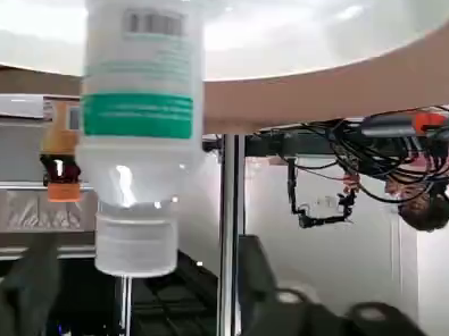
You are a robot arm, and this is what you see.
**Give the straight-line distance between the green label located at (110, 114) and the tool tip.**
2.1 inches

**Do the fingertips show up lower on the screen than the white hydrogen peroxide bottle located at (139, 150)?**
yes

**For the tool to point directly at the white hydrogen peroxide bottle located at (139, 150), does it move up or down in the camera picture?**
up

